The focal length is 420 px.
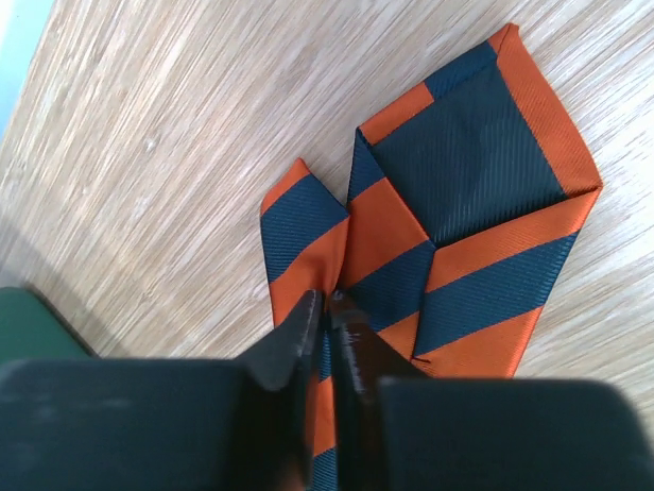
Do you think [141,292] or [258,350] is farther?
[141,292]

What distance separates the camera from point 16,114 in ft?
0.625

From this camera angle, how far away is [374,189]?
131 millimetres

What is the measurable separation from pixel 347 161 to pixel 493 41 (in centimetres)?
5.3

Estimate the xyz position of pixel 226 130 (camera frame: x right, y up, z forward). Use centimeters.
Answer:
(-3.6, 4.1, 15.0)

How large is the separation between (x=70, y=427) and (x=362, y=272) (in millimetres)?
113

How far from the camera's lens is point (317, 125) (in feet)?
0.446

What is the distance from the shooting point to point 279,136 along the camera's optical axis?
0.143 meters

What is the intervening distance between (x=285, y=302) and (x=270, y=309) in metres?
0.020

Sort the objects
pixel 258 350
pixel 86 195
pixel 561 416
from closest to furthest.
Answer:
pixel 561 416 < pixel 258 350 < pixel 86 195

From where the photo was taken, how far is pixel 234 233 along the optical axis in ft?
0.532

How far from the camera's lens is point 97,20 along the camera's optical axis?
0.158m

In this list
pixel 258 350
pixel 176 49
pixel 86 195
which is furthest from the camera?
pixel 86 195

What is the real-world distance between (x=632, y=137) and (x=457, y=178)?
44 millimetres

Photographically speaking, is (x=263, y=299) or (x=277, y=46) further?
(x=263, y=299)

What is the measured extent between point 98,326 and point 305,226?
0.141 metres

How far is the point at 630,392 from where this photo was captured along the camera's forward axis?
0.400ft

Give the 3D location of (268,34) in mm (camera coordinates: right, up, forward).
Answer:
(-19, 68, 133)

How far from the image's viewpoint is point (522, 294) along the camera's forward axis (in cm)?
11.8

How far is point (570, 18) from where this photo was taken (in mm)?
102

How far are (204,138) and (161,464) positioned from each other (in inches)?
5.54

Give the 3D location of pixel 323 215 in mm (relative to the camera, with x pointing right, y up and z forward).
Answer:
(-1, 10, 137)

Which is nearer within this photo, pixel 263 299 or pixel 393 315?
pixel 393 315
